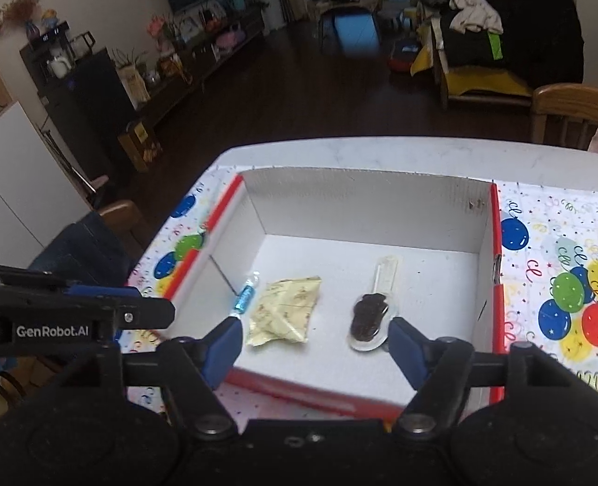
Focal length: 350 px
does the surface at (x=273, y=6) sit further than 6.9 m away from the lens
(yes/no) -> No
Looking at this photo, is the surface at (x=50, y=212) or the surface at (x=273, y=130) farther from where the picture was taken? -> surface at (x=273, y=130)
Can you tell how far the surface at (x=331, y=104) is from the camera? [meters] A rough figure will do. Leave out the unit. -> 2.2
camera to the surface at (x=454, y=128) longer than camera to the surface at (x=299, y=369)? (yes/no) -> Yes
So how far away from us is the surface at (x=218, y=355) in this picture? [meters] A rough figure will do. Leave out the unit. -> 0.1
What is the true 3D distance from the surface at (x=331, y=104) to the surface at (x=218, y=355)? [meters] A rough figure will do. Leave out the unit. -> 2.3
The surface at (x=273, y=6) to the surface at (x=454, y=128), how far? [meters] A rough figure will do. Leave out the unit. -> 3.5
